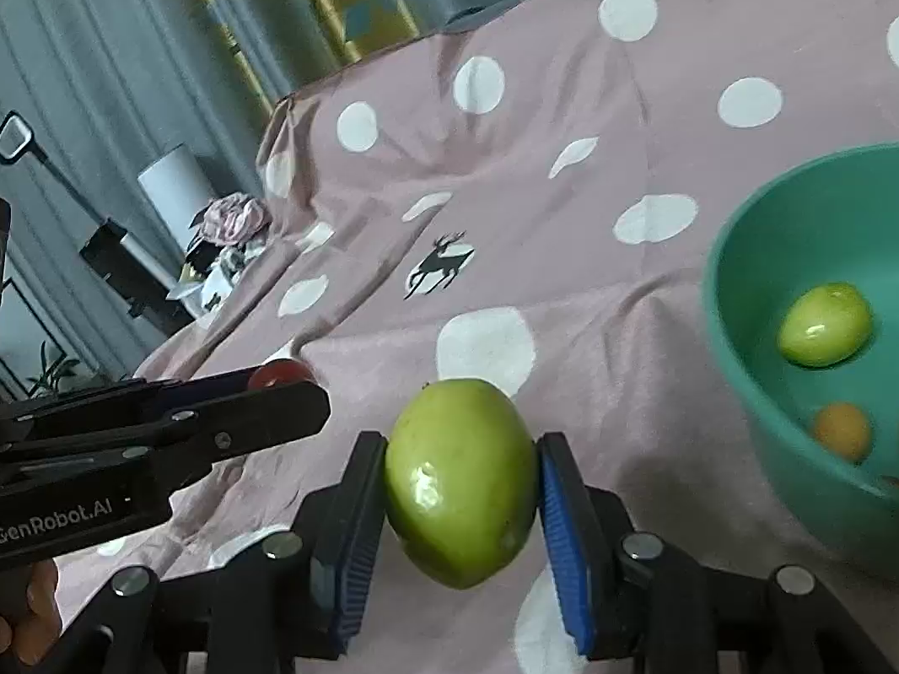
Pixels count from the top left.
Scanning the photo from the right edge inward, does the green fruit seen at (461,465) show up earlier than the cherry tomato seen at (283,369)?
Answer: yes
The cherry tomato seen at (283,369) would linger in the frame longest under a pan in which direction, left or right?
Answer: left
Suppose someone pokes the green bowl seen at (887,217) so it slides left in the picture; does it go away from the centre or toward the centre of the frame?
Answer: toward the centre
